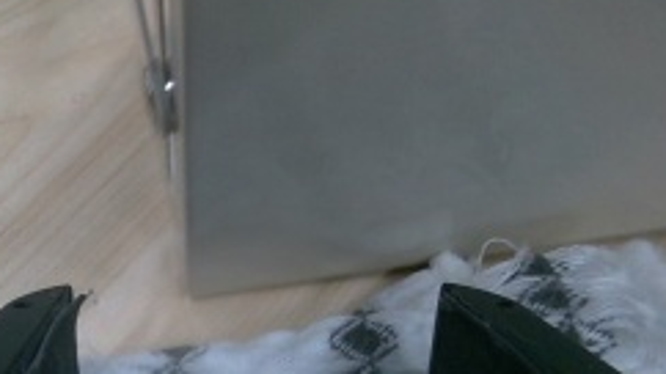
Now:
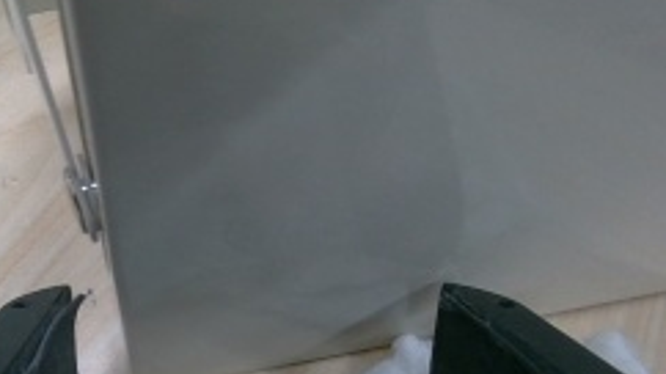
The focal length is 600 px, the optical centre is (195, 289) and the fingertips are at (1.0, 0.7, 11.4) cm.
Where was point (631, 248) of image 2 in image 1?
[652, 185]
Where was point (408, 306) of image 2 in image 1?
[444, 233]
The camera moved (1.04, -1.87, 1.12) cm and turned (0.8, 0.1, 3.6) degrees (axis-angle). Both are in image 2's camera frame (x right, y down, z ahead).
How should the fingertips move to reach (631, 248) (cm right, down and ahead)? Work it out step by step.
Same point in image 1: (652, 185)
Lens distortion: small
Without the rotation = (652, 185) rotated by (-0.8, -0.1, -3.6) degrees = (642, 165)
Disparity in y = 165 − 248 = -83 px
Pixels from centre = 165 − 289 = -124 px
Depth = (focal length × move down − pixels from centre × move ahead) / disparity = (600 × (-1.87) − (-124) × 1.12) / (-83) = (-1122 − (-138.88)) / (-83) = -983.12 / (-83) = 11.8 cm
Right of the camera = (x − centre x) × depth / focal length = (631 − 195) × 11.8 / 600 = 8.6 cm
Down from the camera = (y − centre y) × depth / focal length = (248 − 289) × 11.8 / 600 = -0.8 cm
Offset = (right, down, depth) − fingertips = (8.6, -0.8, 11.8) − (1.0, 0.7, 11.4) = (7.6, -1.5, 0.4) cm
Is that point where the fingertips would close? no
